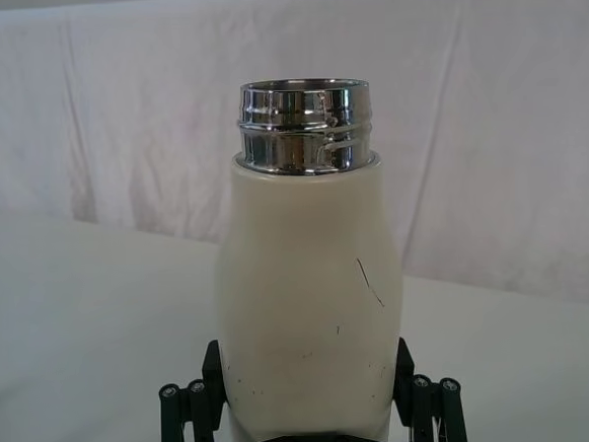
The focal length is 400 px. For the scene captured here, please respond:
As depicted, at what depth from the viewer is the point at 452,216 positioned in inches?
18.37

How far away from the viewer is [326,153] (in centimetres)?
11.1

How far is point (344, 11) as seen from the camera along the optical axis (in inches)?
17.04

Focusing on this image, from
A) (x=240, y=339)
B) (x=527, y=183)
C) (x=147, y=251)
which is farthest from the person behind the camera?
(x=147, y=251)

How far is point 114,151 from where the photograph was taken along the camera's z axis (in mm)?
618

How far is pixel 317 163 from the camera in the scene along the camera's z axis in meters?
0.11

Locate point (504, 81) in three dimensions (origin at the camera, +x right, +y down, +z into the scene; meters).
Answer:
(0.212, -0.141, 0.402)

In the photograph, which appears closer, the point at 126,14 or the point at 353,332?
the point at 353,332

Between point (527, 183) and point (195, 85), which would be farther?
point (195, 85)

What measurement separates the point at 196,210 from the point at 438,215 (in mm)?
345

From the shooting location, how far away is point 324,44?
451mm

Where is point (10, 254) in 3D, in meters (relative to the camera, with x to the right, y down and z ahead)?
(-0.374, 0.045, 0.518)

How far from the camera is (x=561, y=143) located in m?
0.41

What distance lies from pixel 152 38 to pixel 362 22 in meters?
0.28

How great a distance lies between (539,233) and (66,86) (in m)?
0.68

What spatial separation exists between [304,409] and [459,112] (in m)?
0.38

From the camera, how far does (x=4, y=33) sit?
0.61 m

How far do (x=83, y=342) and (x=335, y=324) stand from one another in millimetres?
316

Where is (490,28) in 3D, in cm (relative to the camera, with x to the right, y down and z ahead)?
(19.2, -18.9, 39.1)

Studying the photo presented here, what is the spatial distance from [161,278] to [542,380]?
14.96 inches

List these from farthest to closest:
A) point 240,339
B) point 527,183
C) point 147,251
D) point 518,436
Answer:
point 147,251, point 527,183, point 518,436, point 240,339

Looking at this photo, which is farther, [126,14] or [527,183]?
[126,14]

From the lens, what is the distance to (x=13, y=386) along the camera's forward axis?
0.31 metres
